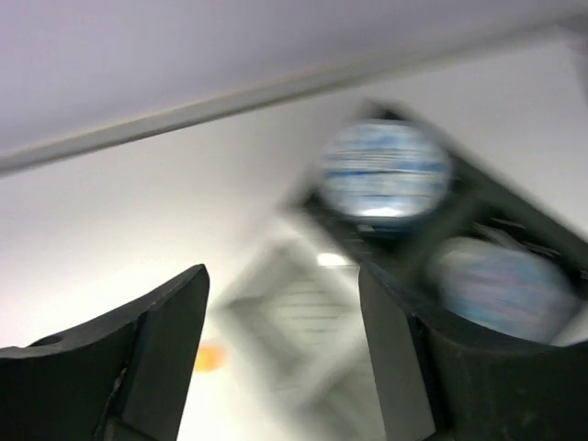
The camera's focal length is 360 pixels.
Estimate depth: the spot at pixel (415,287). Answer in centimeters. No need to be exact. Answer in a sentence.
Along the camera's viewing axis, the spot at pixel (415,287) is 23 centimeters out.
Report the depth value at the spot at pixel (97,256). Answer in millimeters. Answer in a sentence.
From the viewpoint of this photo, the spot at pixel (97,256) is 469 millimeters away.
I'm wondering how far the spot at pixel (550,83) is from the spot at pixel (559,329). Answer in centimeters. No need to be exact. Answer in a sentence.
From the spot at pixel (559,329) to the spot at pixel (550,83) it is 26 centimeters.
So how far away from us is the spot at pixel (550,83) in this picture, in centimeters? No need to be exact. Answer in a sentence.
Seen from the camera, the spot at pixel (550,83) lies at a depth of 35 centimeters.
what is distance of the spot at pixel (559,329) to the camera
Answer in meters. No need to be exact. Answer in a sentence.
The camera is separated from the spot at pixel (559,329) by 0.20 meters.
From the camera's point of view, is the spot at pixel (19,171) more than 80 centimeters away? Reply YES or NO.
NO
